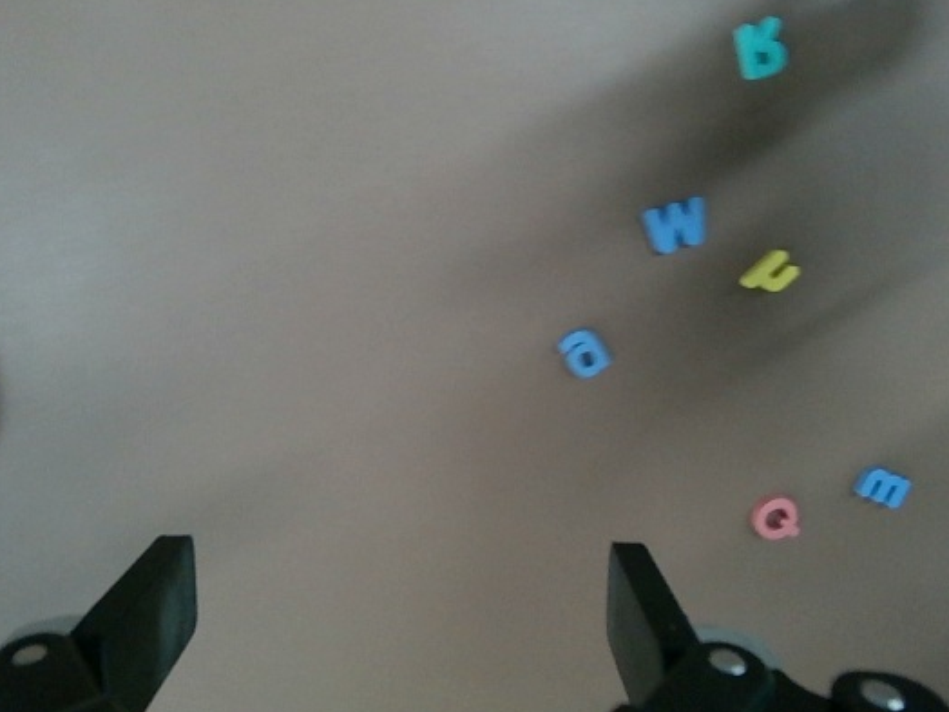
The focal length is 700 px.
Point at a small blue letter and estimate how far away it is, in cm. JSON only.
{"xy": [761, 53], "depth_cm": 44.9}
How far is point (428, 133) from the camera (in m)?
0.435
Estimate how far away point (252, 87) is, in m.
0.416
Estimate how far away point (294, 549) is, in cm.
47.7
